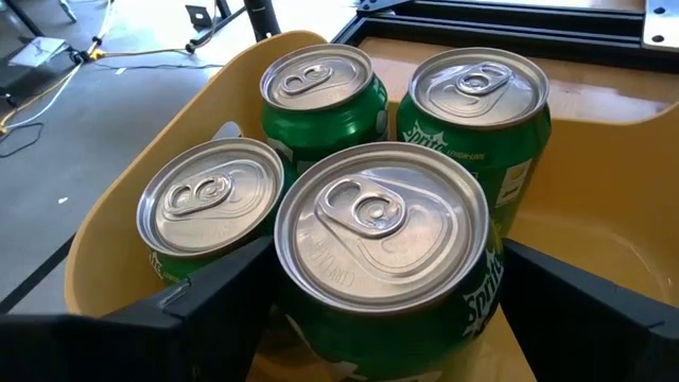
In this picture, how far from the camera is the yellow bin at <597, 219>?
About 20.7 cm.

How far sideways must you move the gripper to be aligned with the yellow bin?
14.5 cm right.

fingers to the green soda can at <187, 228> how far
About 5.7 cm.

